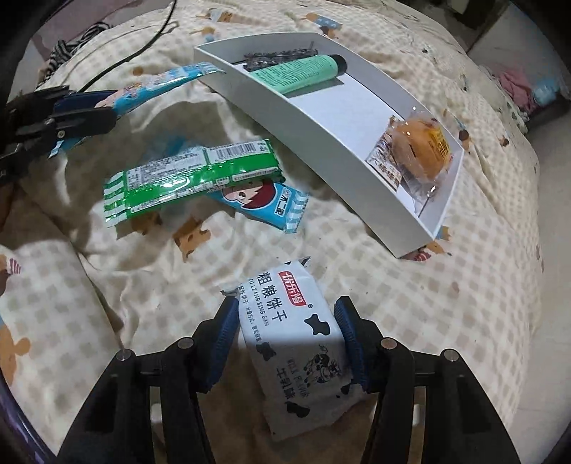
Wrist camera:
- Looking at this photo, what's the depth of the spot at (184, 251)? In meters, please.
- About 0.146 m.
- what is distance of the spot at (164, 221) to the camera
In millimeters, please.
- Close to 141 mm.
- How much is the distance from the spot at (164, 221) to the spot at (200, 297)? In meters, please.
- That's roughly 0.061 m.
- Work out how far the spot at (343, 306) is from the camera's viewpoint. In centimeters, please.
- About 10.0 cm.
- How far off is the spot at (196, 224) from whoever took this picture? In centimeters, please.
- I'd say 15.1 cm.
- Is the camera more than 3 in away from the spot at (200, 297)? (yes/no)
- yes
